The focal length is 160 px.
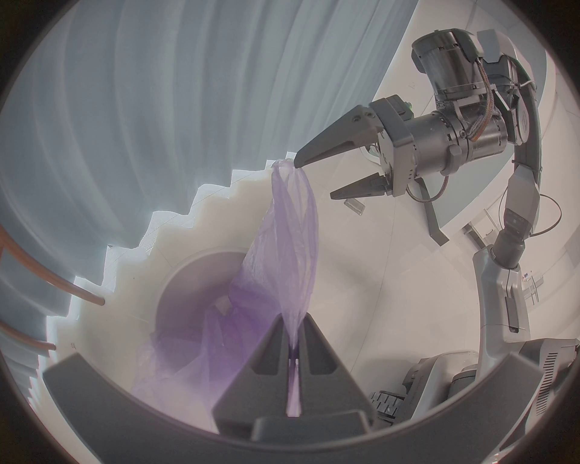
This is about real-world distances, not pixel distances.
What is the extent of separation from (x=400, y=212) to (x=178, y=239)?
127.3cm

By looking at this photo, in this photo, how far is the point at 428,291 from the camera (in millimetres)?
632

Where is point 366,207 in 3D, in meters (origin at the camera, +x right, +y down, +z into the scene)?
(0.457, -0.154, 0.867)

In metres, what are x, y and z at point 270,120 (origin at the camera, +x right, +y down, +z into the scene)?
(-0.082, -0.476, 0.577)

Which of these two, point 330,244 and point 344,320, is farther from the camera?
point 330,244

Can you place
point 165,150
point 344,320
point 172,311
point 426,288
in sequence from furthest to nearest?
1. point 426,288
2. point 344,320
3. point 165,150
4. point 172,311

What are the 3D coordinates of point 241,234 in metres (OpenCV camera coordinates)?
(-0.177, 0.006, 0.565)

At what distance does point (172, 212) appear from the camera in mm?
513

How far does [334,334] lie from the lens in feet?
1.458

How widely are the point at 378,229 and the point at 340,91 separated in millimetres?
908

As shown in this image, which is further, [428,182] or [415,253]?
[428,182]

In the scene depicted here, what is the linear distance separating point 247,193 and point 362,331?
28.76 inches

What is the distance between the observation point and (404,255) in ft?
2.384

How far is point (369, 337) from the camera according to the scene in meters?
0.451

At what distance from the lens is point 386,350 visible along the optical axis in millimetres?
426

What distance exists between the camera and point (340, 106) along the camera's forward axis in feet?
2.951

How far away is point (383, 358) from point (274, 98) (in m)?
1.049

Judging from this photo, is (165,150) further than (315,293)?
No

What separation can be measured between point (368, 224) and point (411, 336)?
57.2 centimetres

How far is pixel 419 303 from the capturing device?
575mm

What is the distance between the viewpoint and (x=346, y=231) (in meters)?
0.708

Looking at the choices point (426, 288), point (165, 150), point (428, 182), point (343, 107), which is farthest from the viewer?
point (428, 182)

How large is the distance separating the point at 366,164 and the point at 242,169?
3.814 feet
